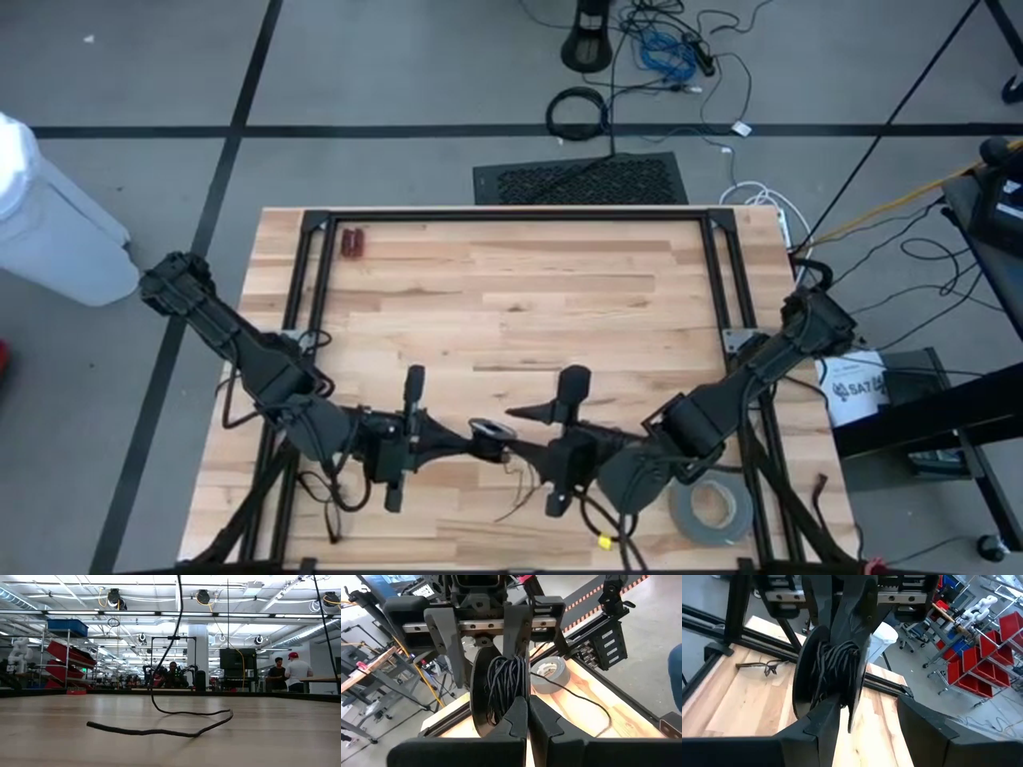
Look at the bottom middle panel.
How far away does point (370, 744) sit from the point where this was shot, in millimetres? Around 2903 mm
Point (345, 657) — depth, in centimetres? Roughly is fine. Around 306 cm
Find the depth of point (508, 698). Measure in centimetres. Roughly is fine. Around 12 cm
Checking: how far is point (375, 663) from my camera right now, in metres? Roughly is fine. Around 2.29 m
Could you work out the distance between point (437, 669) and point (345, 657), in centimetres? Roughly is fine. Around 212 cm
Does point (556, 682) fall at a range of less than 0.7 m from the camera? Yes
